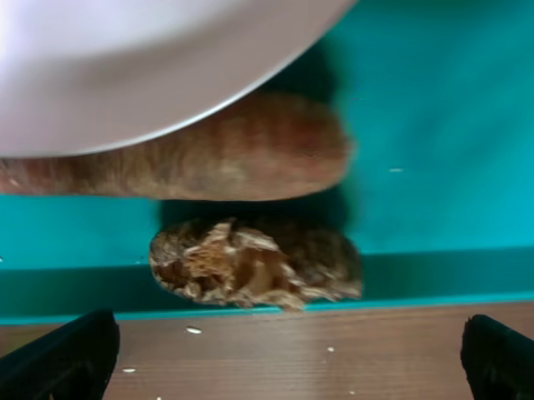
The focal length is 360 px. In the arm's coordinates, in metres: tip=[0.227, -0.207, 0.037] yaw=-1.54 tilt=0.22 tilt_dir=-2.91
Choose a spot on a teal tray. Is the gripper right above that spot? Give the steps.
Teal tray: pixel (484, 90)
Spot straight below the gripper: (286, 280)
Error right in the picture ≈ 0.055 m
Error up in the picture ≈ 0.049 m
Picture right, in the arm's axes = (cos(yaw), sin(yaw)) = (cos(-1.54), sin(-1.54)) = (0.031, -1.000)
Picture up, in the arm's axes = (-sin(yaw), cos(yaw)) = (1.000, 0.031)
Move = error right · picture right + error up · picture up = 0.055 · (0.031, -1.000) + 0.049 · (1.000, 0.031) = (0.051, -0.053) m
Target = tip + move = (0.227, -0.207) + (0.051, -0.053) = (0.278, -0.260) m
Length of the move = √(0.051² + (-0.053)²) = 0.074 m
Lined up (within 0.02 m)? 0.074 ≥ 0.02, so no
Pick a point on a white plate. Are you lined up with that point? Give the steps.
White plate: pixel (73, 77)
Spot straight below the gripper: (286, 280)
Error right in the picture ≈ -0.048 m
Error up in the picture ≈ 0.058 m
Picture right, in the arm's axes = (cos(yaw), sin(yaw)) = (cos(-1.54), sin(-1.54)) = (0.031, -1.000)
Picture up, in the arm's axes = (-sin(yaw), cos(yaw)) = (1.000, 0.031)
Move = error right · picture right + error up · picture up = -0.048 · (0.031, -1.000) + 0.058 · (1.000, 0.031) = (0.057, 0.050) m
Target = tip + move = (0.227, -0.207) + (0.057, 0.050) = (0.284, -0.157) m
Length of the move = √(0.057² + 0.050²) = 0.076 m
Lined up (within 0.02 m)? 0.076 ≥ 0.02, so no
